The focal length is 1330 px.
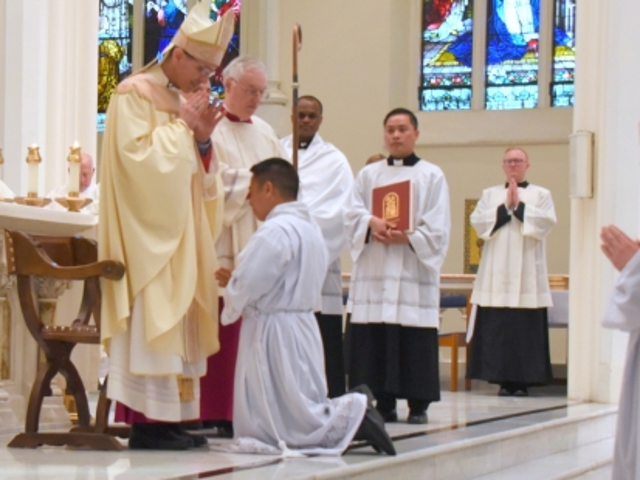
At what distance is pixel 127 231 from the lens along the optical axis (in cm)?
546

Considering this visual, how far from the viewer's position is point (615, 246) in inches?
148

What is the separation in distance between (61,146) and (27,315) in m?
3.29

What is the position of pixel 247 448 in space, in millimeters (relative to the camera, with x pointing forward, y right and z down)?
(5425, -299, 857)

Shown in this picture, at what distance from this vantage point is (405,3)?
14516 mm

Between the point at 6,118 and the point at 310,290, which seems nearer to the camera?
the point at 310,290

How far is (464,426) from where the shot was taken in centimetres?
716

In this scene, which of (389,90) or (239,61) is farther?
(389,90)

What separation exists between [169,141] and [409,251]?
2617 millimetres

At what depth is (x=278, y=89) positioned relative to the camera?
46.2ft

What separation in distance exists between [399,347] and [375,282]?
408mm

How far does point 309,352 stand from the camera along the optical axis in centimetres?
559

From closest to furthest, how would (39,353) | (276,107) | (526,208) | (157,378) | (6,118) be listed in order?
(157,378) < (39,353) < (6,118) < (526,208) < (276,107)

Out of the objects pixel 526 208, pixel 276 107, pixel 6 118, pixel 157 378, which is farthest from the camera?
pixel 276 107

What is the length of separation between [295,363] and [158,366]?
580 mm

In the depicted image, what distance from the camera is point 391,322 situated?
7.68 meters

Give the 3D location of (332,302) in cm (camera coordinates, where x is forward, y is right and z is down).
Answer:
(693, 6, 33)

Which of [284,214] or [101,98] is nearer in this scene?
[284,214]

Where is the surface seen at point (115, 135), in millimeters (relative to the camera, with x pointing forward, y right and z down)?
(5529, -854, -437)

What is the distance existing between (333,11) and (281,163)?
8946 millimetres

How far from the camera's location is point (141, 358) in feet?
17.6

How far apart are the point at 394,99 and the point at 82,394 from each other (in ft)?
30.2

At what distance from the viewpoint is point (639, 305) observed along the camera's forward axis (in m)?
3.74
